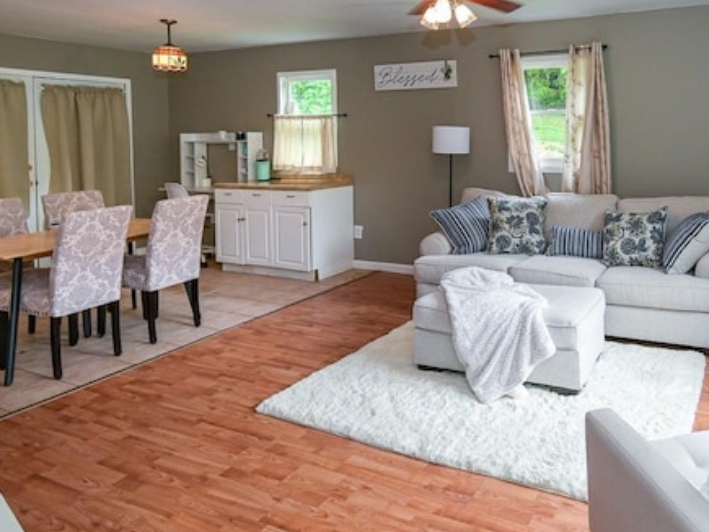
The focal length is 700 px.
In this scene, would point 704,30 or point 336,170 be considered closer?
point 704,30

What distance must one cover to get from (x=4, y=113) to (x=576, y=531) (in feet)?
21.1

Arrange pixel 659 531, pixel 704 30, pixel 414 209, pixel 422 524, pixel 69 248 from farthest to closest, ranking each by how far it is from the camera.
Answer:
1. pixel 414 209
2. pixel 704 30
3. pixel 69 248
4. pixel 422 524
5. pixel 659 531

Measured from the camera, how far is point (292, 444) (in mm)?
3170

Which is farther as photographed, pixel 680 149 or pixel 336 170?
pixel 336 170

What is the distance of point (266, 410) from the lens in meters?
3.53

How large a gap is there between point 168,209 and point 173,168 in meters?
4.12

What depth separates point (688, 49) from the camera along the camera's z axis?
531 centimetres

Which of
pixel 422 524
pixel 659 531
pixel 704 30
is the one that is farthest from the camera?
pixel 704 30

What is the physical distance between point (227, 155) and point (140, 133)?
3.46ft

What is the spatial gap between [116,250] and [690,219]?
373 centimetres

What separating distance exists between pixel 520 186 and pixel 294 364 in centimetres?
290

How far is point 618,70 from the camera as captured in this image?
220 inches

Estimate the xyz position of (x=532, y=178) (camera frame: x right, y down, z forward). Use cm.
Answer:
(156, -76, 601)

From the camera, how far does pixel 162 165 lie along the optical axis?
27.9ft

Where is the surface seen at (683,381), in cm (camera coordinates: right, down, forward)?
(182, 64, 374)

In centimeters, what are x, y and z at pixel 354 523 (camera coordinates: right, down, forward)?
(0, 93, 252)

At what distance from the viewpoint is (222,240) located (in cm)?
735

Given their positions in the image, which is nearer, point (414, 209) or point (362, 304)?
point (362, 304)

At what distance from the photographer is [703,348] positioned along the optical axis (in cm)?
428

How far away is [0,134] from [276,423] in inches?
191

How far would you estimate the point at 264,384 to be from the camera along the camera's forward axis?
395 cm

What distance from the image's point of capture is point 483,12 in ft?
18.2
